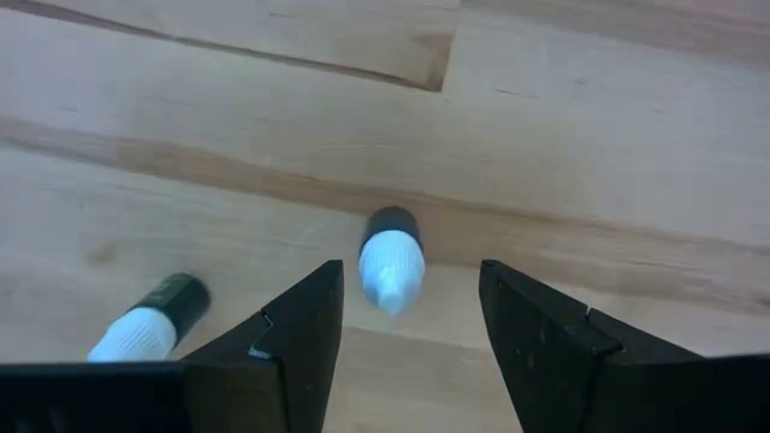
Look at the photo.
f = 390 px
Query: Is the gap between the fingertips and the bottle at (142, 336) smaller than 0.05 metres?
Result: No.
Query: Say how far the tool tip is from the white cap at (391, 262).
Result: The white cap at (391, 262) is 1.3 centimetres away.
